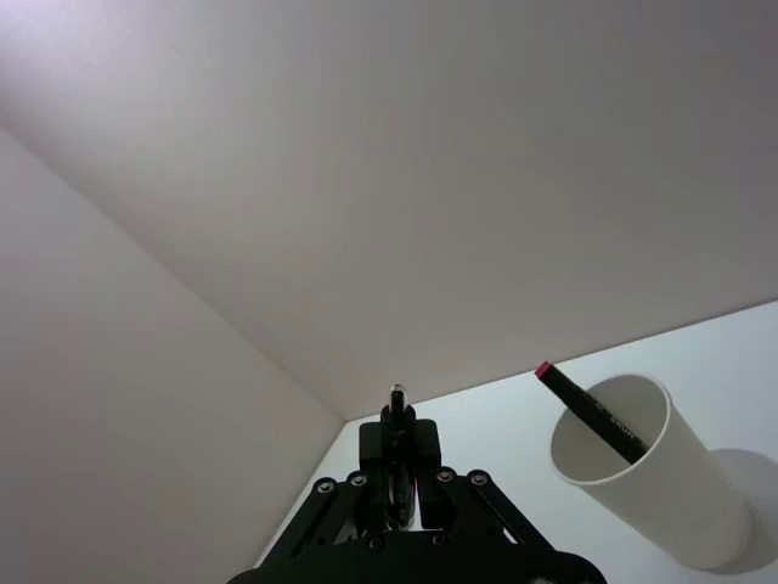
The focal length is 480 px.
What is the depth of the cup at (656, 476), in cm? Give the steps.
True span ≈ 7.1 cm
Edges: (625, 521), (691, 428)
Span in pixels = √((691 - 625)² + (521 - 428)²) = 114 px
Distance from the camera = focal length · true span / span in pixels = 480 · 7.1 / 114 = 29.9 cm
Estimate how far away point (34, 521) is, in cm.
68.3
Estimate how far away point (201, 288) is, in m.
0.943
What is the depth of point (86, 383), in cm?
77.2
